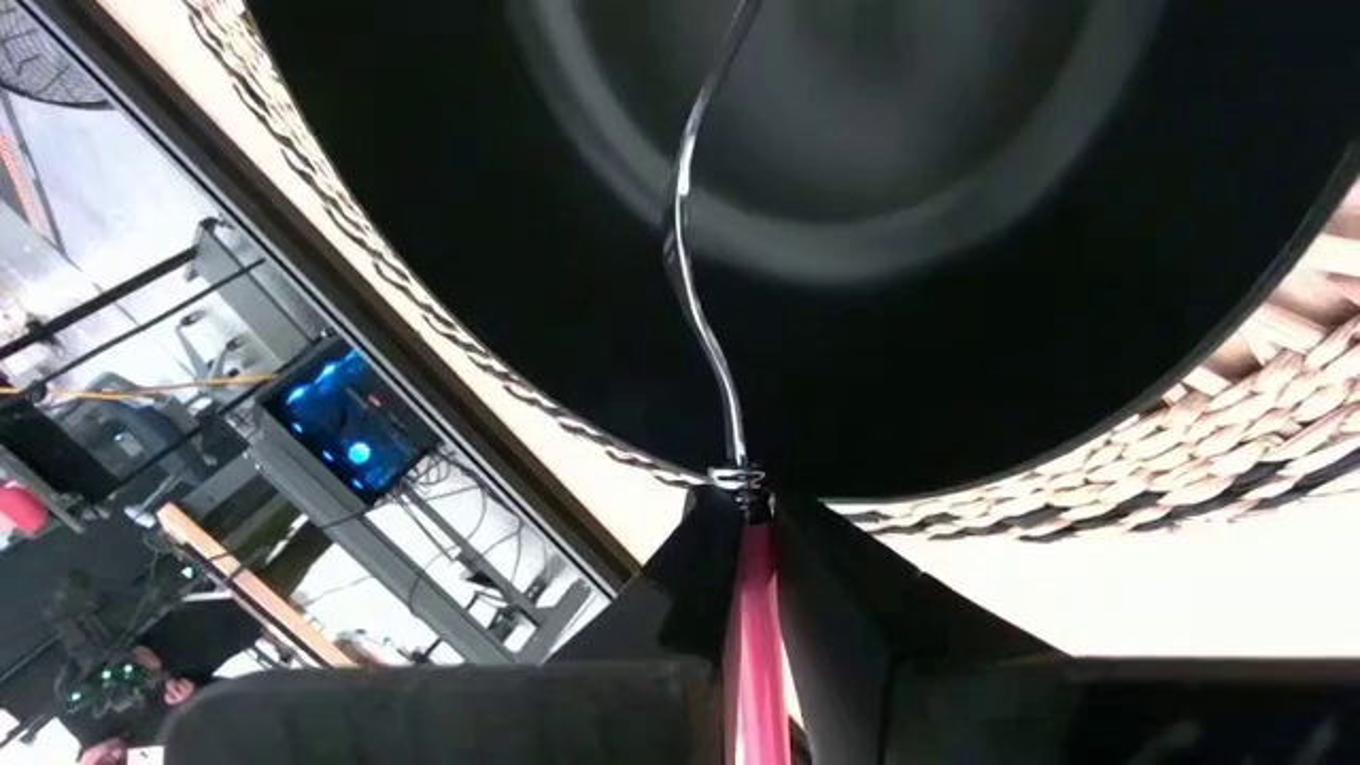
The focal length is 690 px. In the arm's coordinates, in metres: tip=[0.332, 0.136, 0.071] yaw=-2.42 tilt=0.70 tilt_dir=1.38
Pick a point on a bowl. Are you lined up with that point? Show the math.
Bowl: pixel (959, 213)
Where the gripper would land if lowered straight down: (849, 374)
Gap right in the picture ≈ 0.007 m
Gap up in the picture ≈ 0.025 m
Picture right, in the arm's axes = (cos(yaw), sin(yaw)) = (cos(-2.42), sin(-2.42)) = (-0.751, -0.661)
Picture up, in the arm's axes = (-sin(yaw), cos(yaw)) = (0.661, -0.751)
Move = gap right × picture right + gap up × picture up = 0.007 × (-0.751, -0.661) + 0.025 × (0.661, -0.751) = (0.011, -0.023) m
New position = tip + move = (0.332, 0.136) + (0.011, -0.023) = (0.343, 0.113) m
Distance to move = √(0.011² + (-0.023)²) = 0.025 m
Lined up (within 0.02 m)? 0.025 ≥ 0.02, so no
